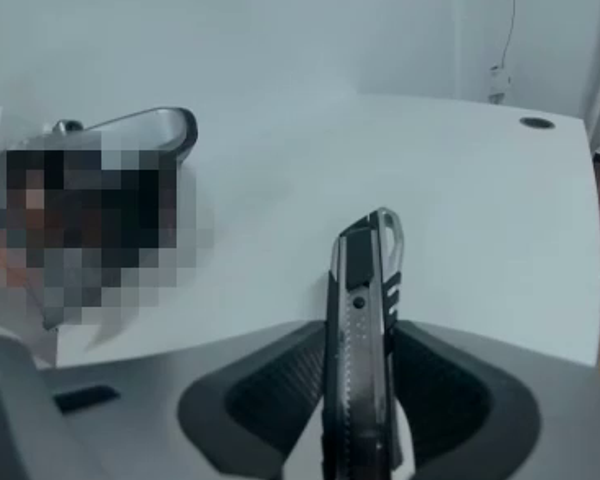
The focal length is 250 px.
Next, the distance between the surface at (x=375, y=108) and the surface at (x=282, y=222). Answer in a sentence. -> Measured point to point, the surface at (x=375, y=108) and the surface at (x=282, y=222) are 41.1 centimetres apart.
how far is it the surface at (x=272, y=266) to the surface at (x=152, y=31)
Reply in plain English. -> Straight-line distance, the surface at (x=272, y=266) to the surface at (x=152, y=31): 45.9 centimetres.
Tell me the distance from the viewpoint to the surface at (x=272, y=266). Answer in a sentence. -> The surface at (x=272, y=266) lies at roughly 22.8 centimetres from the camera.
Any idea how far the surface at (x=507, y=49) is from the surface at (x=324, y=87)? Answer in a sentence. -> The distance from the surface at (x=507, y=49) to the surface at (x=324, y=87) is 178.0 centimetres.
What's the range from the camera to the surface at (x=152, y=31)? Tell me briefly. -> The surface at (x=152, y=31) is at a depth of 32.4 centimetres.
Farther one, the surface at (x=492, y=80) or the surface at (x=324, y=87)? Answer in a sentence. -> Of the two, the surface at (x=492, y=80) and the surface at (x=324, y=87), the farther is the surface at (x=492, y=80).
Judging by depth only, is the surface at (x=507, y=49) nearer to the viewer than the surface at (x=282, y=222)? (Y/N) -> N.
